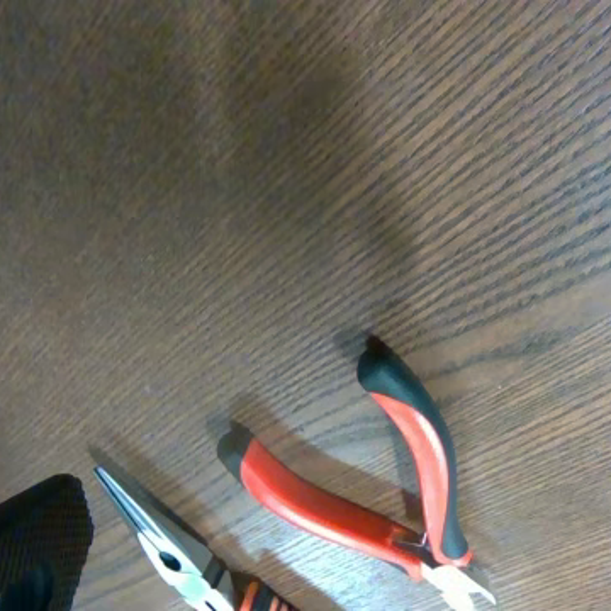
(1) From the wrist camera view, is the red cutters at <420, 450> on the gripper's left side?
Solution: nope
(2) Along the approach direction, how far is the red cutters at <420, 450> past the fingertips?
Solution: 2.2 inches
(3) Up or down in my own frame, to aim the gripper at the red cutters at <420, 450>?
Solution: down
